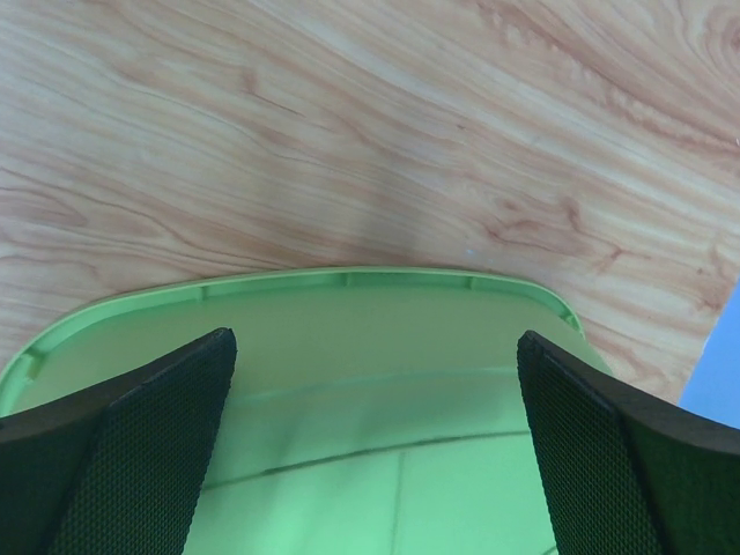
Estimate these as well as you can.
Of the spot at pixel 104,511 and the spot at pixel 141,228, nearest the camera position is the spot at pixel 104,511.
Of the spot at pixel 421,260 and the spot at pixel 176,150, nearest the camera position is the spot at pixel 176,150.
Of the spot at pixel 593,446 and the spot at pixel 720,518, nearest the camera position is the spot at pixel 720,518.
